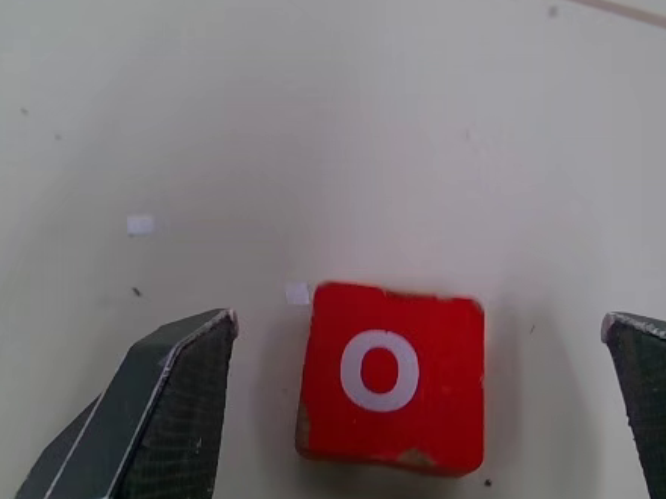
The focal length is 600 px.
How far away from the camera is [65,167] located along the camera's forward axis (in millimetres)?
131

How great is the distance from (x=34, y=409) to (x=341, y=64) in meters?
0.107

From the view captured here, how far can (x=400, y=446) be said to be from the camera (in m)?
0.094

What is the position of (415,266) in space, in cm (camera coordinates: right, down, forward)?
(1.7, 0.4, 12.6)

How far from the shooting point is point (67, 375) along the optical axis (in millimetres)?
109

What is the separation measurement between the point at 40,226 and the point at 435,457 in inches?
3.61

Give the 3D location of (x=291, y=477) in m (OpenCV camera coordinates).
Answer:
(-0.007, 0.040, 0.102)

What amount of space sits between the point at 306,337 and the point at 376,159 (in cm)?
4.7

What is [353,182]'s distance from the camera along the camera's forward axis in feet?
0.445

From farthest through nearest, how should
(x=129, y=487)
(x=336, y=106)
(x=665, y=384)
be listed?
(x=336, y=106) > (x=665, y=384) > (x=129, y=487)

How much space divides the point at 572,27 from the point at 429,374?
0.122 m

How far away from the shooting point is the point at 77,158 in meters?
0.132

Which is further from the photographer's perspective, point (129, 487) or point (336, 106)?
point (336, 106)

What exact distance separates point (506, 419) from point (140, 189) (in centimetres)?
9.0

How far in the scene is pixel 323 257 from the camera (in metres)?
0.125

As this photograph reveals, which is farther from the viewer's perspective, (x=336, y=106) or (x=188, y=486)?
(x=336, y=106)

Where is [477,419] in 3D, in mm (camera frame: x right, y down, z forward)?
(24, 28, 98)

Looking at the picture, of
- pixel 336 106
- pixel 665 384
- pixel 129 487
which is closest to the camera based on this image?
pixel 129 487

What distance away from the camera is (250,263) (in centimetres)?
12.3

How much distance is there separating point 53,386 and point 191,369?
0.046 m

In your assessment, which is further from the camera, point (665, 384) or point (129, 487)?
point (665, 384)

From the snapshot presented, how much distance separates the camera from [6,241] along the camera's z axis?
12.1cm

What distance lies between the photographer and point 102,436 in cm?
6.2
